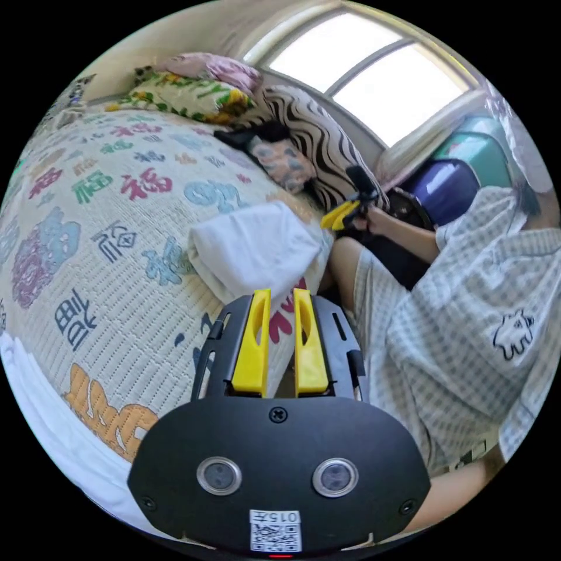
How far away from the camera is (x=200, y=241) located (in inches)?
9.34

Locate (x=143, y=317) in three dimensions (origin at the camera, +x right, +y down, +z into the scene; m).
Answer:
(-0.179, 0.040, 0.161)

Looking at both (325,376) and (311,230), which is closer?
(325,376)

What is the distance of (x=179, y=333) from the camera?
186mm

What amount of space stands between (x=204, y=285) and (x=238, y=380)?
0.681ft

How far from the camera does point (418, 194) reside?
617 mm

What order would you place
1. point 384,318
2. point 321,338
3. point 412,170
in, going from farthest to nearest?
point 412,170 → point 384,318 → point 321,338

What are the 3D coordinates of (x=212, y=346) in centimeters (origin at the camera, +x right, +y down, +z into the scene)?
(-3.6, 3.1, 7.6)

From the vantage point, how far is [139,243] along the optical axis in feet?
0.623

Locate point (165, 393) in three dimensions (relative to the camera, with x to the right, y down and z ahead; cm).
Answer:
(-13.9, 12.6, 13.7)

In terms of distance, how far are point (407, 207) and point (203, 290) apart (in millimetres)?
810

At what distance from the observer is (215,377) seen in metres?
0.062

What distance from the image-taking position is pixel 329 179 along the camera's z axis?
60.4 cm

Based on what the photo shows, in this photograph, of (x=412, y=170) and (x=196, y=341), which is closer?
(x=196, y=341)

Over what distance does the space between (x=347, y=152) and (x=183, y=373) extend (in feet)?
3.043

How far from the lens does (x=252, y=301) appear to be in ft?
0.351

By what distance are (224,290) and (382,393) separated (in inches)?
12.82

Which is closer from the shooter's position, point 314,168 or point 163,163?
point 163,163

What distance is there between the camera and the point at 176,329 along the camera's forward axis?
0.606ft

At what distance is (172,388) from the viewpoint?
14.6 centimetres

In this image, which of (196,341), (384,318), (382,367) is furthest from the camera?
(384,318)

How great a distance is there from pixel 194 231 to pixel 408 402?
447 millimetres

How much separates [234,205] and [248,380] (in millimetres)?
391
